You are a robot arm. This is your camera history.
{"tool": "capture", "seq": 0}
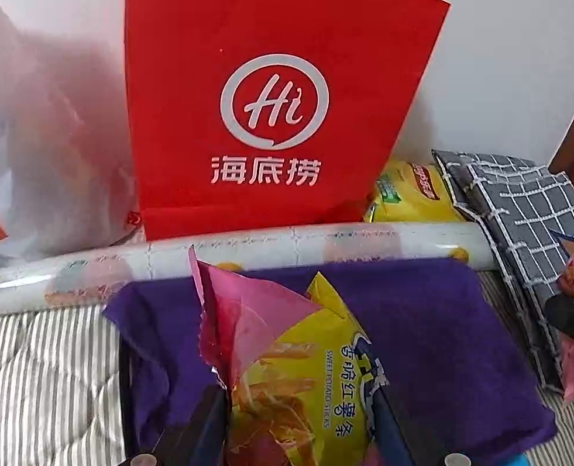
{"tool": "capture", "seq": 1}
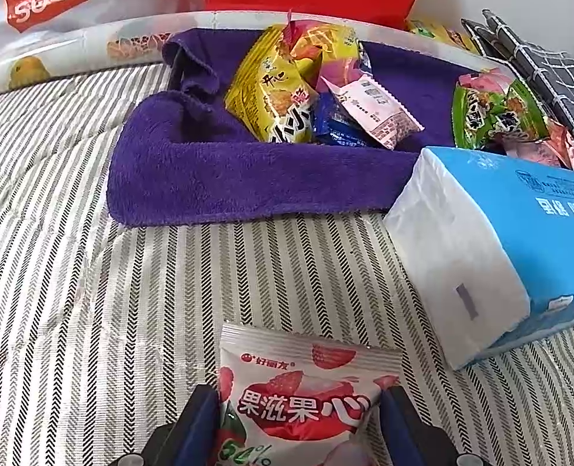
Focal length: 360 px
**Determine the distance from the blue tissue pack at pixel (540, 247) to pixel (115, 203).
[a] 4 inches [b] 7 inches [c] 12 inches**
[b]

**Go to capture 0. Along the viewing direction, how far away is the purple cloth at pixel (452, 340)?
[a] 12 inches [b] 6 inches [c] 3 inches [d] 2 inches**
[a]

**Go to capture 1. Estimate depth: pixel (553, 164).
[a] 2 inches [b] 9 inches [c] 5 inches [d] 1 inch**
[b]

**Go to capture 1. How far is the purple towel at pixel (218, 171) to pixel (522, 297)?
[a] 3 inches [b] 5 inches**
[b]

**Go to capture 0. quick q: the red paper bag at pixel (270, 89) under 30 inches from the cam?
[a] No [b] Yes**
[b]

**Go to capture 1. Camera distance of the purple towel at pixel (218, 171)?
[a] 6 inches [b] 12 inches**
[a]

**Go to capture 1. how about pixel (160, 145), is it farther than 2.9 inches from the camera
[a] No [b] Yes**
[b]

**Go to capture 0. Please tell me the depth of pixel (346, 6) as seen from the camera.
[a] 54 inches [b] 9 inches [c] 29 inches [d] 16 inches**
[b]

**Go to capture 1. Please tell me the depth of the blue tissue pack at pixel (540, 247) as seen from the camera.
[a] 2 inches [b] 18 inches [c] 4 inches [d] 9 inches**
[c]

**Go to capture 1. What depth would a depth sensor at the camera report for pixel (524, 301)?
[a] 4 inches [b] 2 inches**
[a]

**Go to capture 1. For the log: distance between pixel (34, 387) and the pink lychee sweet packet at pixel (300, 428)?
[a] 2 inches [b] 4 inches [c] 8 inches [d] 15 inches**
[b]

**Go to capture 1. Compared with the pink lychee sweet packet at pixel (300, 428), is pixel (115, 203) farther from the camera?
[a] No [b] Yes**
[b]

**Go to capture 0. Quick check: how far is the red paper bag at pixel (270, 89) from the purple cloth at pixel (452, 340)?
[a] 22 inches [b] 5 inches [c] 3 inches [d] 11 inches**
[d]

